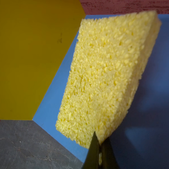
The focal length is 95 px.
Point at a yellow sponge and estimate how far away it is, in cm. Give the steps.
Pixel: (105, 73)
Endpoints: (78, 144), (124, 15)
Size in pixels = √((124 - 78)² + (144 - 15)²) = 137 px
True size ≈ 11.7 cm
Depth = focal length · true size / size in pixels = 95 · 11.7 / 137 = 8.1 cm
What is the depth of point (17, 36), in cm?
10.5
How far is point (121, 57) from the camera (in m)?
0.072
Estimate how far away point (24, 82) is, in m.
0.125
